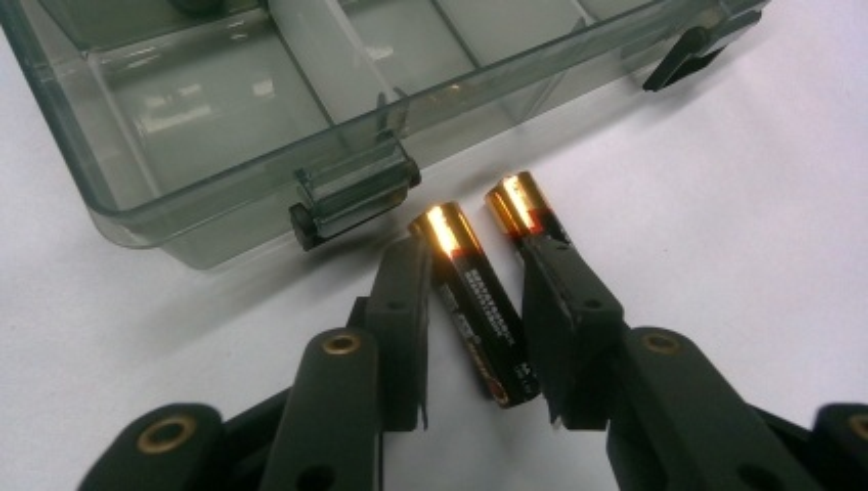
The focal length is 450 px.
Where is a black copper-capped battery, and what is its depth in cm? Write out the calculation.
Position in the image: (475, 307)
Edge pixels: (430, 208), (525, 399)
Apparent span = √((525 − 430)² + (399 − 208)²) = 213 px
Actual span ≈ 4.8 cm
Distance from the camera = focal length × actual span ÷ apparent span = 450 × 4.8 ÷ 213 = 10.1 cm
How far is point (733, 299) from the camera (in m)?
0.133
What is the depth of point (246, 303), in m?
0.104
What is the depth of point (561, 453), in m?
0.110
